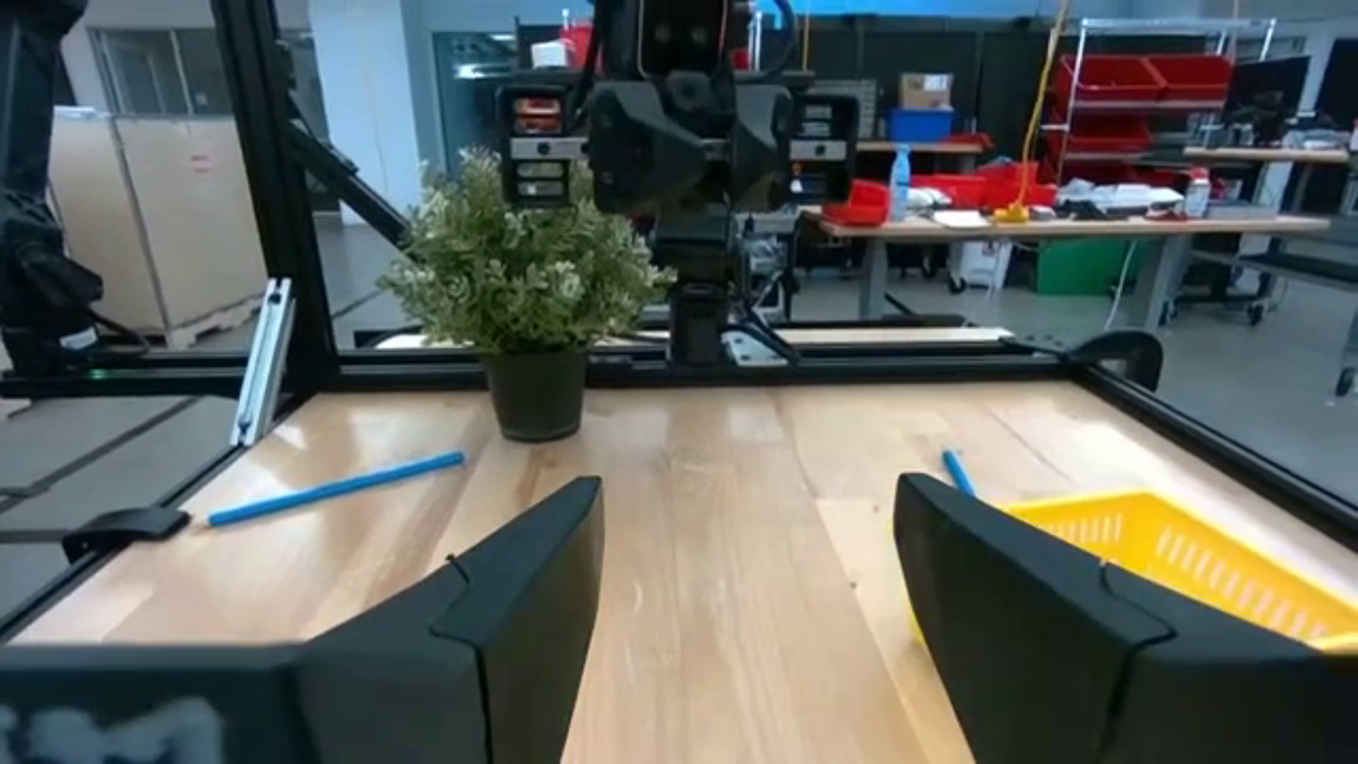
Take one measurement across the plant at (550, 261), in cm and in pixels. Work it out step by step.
Physical size ≈ 17.5 cm
Opposite edges: (410, 239), (662, 279)
Apparent size = √((662 − 410)² + (279 − 239)²) = 255 px
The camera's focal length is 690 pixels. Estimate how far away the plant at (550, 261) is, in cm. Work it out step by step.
Depth = focal length × physical size / apparent size = 690 × 17.5 / 255 = 47.4 cm
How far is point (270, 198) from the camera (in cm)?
56.6
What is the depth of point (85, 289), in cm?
59.7
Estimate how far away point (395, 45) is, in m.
4.53
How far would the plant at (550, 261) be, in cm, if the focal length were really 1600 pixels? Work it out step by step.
Depth = focal length × physical size / apparent size = 1600 × 17.5 / 255 = 109.8 cm
